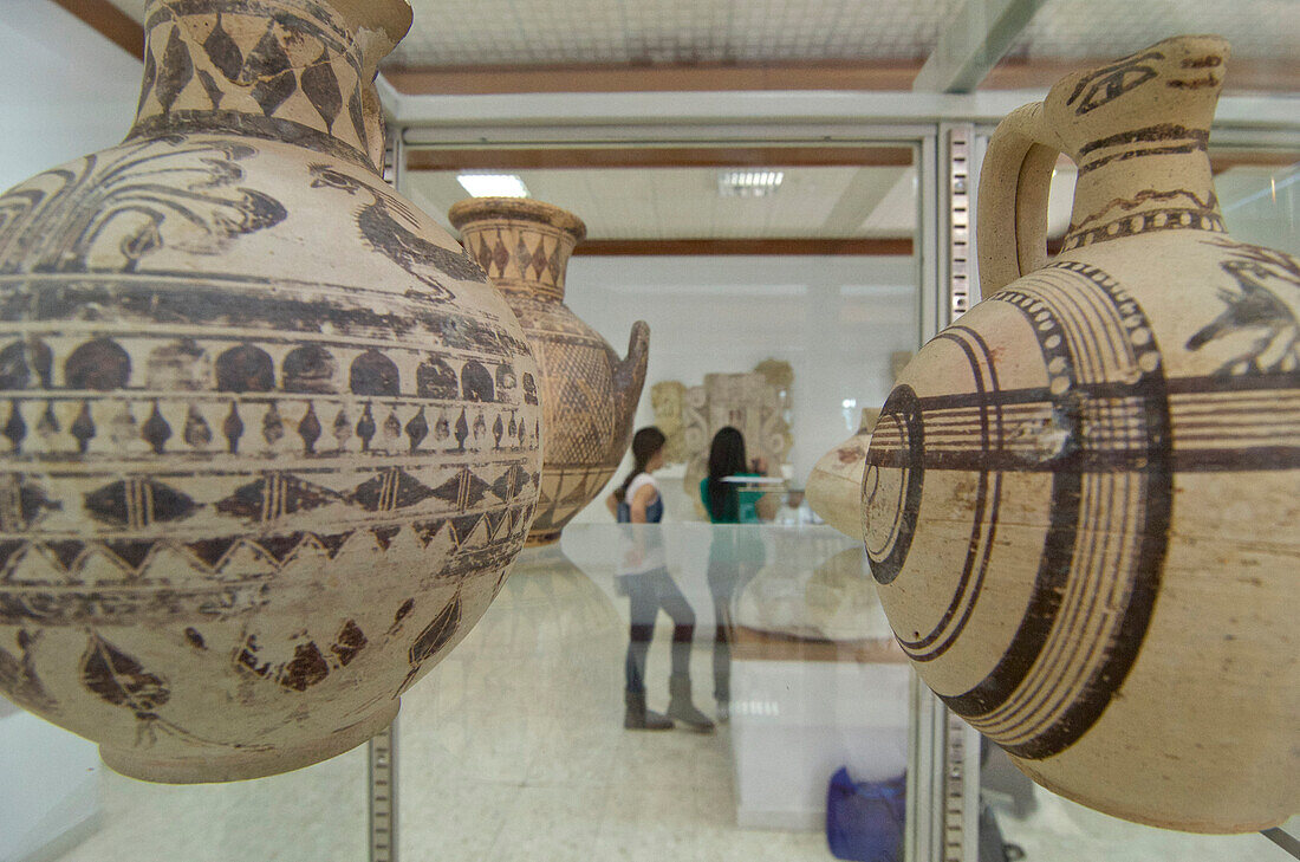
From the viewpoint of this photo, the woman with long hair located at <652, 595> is 448.3 centimetres away.
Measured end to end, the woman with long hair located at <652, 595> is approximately 163.0 centimetres.
